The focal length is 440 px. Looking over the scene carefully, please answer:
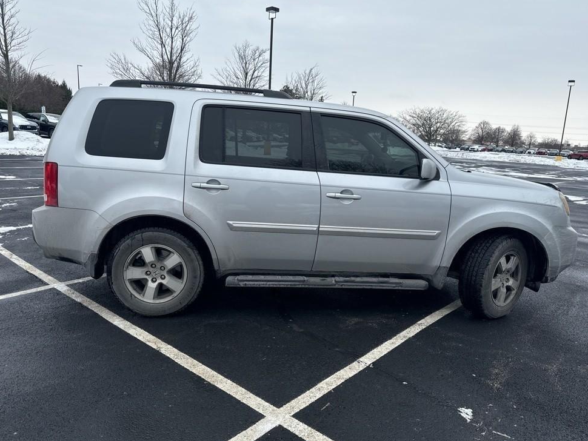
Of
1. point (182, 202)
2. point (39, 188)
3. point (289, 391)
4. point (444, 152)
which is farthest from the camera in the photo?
point (444, 152)

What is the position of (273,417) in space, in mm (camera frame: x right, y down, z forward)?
(-124, 1167, 2644)

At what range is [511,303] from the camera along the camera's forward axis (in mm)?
4239

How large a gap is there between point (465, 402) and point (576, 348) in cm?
155

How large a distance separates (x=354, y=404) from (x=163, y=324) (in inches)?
73.2

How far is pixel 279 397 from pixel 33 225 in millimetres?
2617

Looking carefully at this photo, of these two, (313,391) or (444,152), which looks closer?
(313,391)

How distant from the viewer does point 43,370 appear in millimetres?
3077

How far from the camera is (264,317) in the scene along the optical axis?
13.4 ft

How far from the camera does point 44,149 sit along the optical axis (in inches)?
902

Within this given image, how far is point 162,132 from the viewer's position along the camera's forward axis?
3762 mm

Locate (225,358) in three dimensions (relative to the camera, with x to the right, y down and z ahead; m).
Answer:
(-0.51, 1.03, 3.32)

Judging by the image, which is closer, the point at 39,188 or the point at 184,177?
the point at 184,177

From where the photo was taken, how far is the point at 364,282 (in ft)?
12.9

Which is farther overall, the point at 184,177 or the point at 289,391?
the point at 184,177

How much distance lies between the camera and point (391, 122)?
405 centimetres

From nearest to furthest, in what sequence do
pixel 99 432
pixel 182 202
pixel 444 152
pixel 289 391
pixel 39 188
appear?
pixel 99 432 → pixel 289 391 → pixel 182 202 → pixel 39 188 → pixel 444 152

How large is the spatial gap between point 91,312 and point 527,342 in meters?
3.86

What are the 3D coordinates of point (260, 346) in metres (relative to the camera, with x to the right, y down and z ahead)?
(-0.26, 1.00, 3.51)

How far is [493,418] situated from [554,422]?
37cm

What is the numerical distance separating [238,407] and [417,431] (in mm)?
1069

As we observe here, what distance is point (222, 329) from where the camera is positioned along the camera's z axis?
3.79m

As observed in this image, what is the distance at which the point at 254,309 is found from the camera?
425 centimetres
